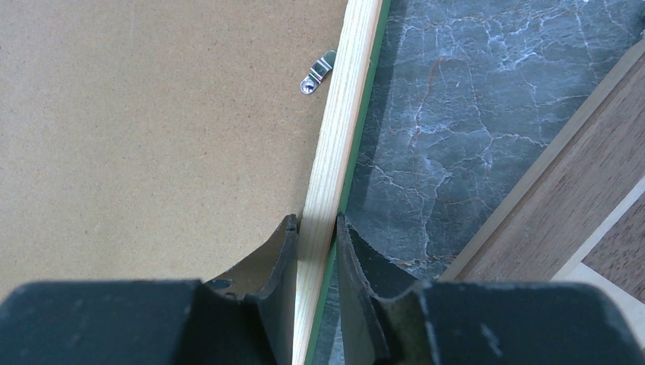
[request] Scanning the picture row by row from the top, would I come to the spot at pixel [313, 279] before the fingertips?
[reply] no
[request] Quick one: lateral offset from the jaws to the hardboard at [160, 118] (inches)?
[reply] left 3.4
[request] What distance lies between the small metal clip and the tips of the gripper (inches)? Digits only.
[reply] 2.9
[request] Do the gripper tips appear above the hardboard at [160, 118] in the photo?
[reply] no
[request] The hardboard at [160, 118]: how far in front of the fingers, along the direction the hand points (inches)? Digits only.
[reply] 2.4
